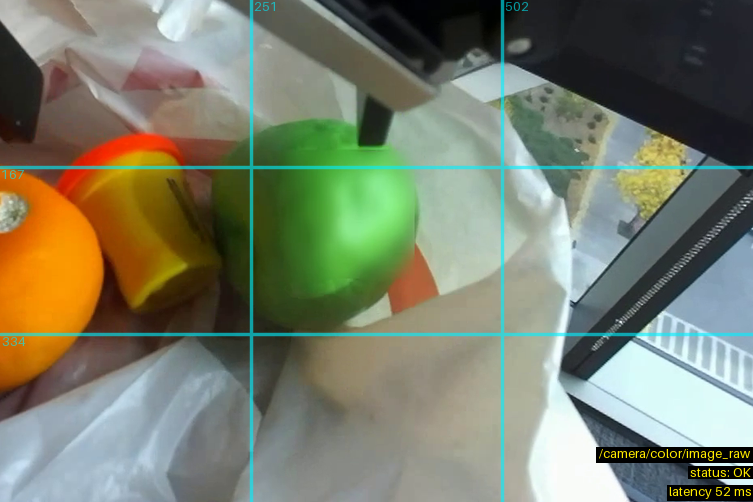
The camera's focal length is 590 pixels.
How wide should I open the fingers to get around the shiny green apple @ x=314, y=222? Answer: About 7.1 cm.
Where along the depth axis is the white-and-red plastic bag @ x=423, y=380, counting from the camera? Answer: About 17.3 cm.
